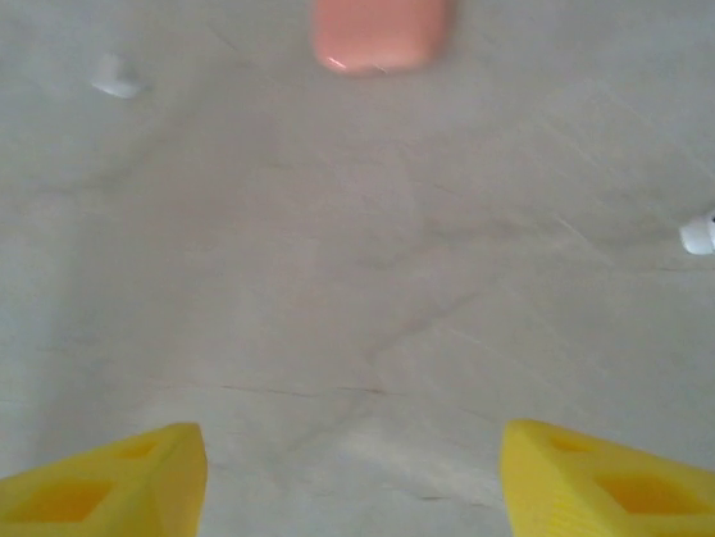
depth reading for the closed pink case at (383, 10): 20.2 centimeters
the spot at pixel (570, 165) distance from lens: 19.4 centimeters
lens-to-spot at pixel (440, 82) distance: 21.4 centimeters
